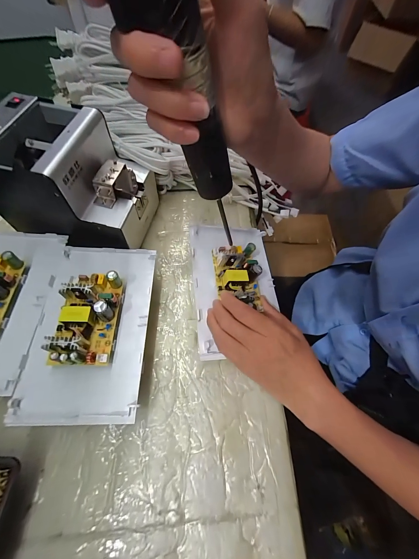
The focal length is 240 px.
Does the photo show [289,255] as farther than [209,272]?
Yes

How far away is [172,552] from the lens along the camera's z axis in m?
0.22

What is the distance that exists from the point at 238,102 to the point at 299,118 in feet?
3.34

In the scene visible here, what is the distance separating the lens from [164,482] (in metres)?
0.24

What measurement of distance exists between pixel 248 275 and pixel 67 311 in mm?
211

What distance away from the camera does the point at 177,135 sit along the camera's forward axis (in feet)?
0.55

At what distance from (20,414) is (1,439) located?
0.06 meters

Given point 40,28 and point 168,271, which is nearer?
point 168,271

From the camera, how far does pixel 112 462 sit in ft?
0.82

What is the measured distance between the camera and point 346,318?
0.41 m

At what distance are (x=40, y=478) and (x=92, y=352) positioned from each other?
13.7 centimetres

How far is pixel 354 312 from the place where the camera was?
1.343 ft

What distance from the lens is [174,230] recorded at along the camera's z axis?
1.297ft

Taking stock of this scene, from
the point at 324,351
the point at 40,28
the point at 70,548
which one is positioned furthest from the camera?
the point at 40,28

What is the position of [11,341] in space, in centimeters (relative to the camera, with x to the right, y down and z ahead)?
(-21.3, 6.6, 25.8)

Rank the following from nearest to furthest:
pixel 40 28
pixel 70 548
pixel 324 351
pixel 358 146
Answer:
pixel 70 548, pixel 358 146, pixel 324 351, pixel 40 28

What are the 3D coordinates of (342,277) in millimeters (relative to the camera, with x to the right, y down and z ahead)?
(259, -4, 466)

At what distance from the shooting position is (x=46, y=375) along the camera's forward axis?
0.807ft

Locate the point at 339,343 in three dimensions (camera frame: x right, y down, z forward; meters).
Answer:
(0.223, 0.111, 0.413)

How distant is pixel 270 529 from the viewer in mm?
231

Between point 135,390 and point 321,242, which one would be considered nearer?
point 135,390

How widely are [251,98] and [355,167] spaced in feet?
0.66

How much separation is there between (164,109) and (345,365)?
0.45 meters
